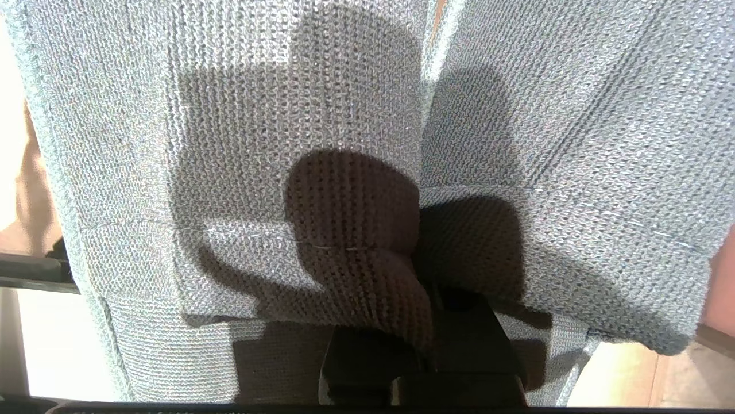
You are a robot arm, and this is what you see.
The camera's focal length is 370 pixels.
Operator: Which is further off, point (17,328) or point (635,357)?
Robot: point (635,357)
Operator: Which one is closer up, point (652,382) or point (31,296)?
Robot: point (31,296)
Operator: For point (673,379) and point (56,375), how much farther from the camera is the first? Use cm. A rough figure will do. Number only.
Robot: 27
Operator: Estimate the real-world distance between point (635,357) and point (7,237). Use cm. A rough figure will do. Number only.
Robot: 95
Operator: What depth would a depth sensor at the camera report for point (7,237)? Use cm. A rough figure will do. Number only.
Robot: 52
